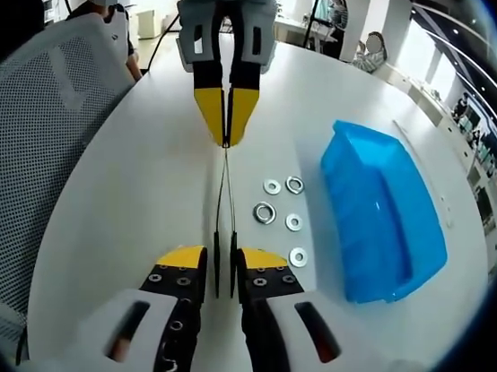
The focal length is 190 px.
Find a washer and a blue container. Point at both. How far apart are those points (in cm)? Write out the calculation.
Washer: pixel (261, 207), depth ≈ 15.1 cm
Blue container: pixel (375, 216), depth ≈ 9.6 cm
Difference in the image plane ≈ 7.3 cm
Depth difference = 15.1 − 9.6 = 5.5 cm
Straight-line distance = √(difference in the image plane² + depth difference²) = √(7.3² + 5.5²) = 9.1 cm
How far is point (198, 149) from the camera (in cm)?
18.9
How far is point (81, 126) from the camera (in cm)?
19.8
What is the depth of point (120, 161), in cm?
16.9
